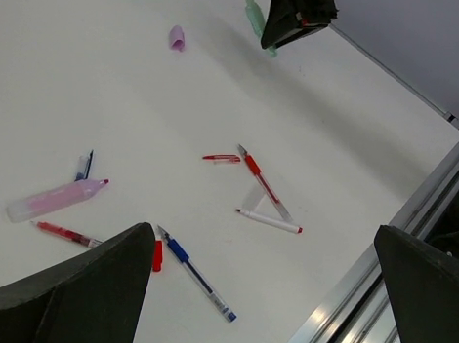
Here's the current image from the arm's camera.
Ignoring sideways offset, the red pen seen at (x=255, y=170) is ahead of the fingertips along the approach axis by 10.8 in.
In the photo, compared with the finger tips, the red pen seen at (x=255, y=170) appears higher.
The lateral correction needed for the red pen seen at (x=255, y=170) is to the left.
